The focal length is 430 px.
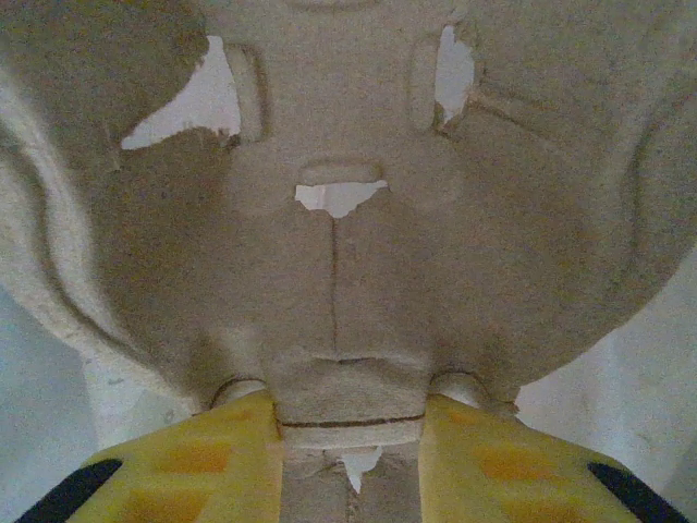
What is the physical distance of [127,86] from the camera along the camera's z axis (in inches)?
2.87

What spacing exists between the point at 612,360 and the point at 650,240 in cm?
21.0

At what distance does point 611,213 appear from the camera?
0.071m

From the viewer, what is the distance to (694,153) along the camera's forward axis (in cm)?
6.2

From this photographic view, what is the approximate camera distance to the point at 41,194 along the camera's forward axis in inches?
2.60

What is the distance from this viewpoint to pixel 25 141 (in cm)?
6.2

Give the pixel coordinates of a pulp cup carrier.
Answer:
(338, 218)

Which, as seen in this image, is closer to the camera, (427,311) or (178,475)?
(178,475)

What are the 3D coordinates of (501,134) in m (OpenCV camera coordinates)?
(0.031, -0.025, 0.085)

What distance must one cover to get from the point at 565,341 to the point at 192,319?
7.4cm

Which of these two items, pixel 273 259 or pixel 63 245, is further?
pixel 273 259

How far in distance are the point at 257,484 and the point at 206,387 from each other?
30 millimetres

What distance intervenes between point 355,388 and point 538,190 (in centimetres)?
5.2

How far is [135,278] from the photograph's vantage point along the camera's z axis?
81mm

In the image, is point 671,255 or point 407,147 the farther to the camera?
point 407,147

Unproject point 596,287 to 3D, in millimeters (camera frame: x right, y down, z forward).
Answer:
(44, 5, 76)

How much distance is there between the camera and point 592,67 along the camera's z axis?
0.219 ft

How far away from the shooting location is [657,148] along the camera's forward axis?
65mm
